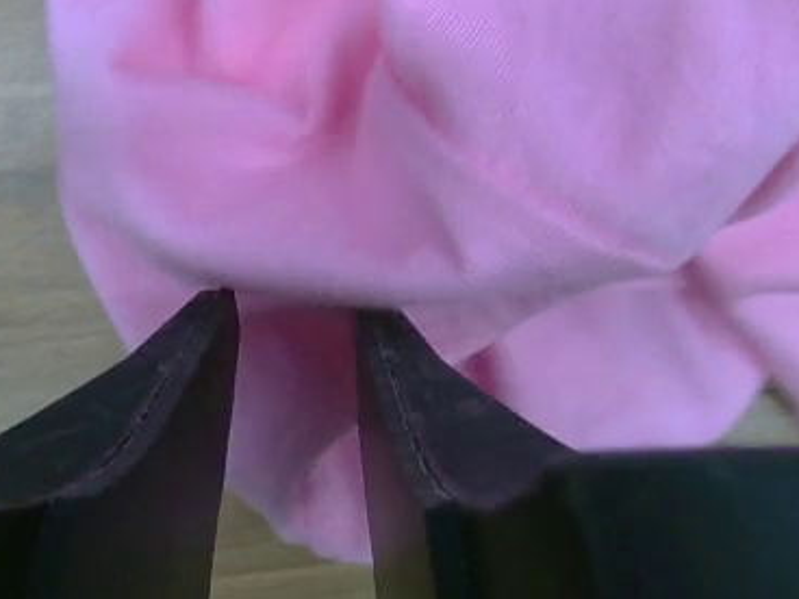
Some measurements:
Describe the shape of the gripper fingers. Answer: They are wedge-like and taper towards narrow tips.
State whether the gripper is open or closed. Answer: The gripper is partly open, with a gap between its fingertips.
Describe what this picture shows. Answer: A crumpled pink cloth lies on a wood-grained surface, with the dark fingers of a gripper reaching in from the bottom edge.
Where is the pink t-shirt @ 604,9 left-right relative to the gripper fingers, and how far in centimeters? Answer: 3.9 centimetres to the right
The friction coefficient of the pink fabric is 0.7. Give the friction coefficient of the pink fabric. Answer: 0.7
